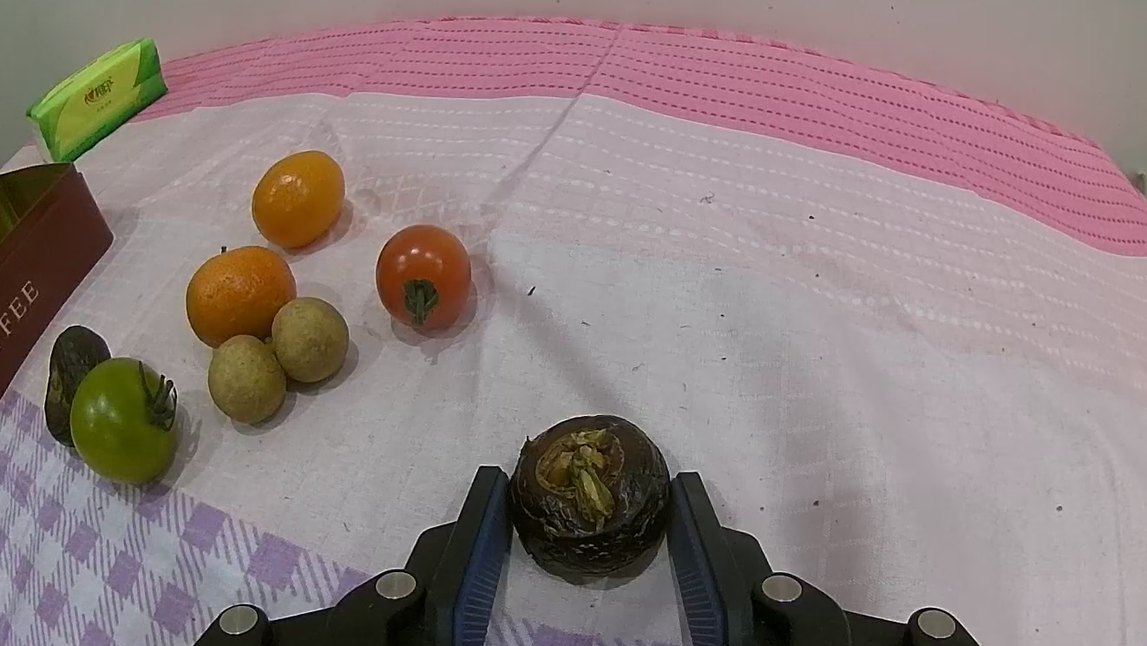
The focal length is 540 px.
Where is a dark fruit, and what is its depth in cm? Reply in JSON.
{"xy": [590, 486], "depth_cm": 10.6}
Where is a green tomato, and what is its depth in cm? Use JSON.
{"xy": [132, 431], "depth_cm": 10.7}
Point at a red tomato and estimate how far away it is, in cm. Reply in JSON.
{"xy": [421, 266], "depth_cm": 14.4}
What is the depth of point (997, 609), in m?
0.10
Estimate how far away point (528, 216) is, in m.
0.19
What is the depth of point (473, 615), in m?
0.08
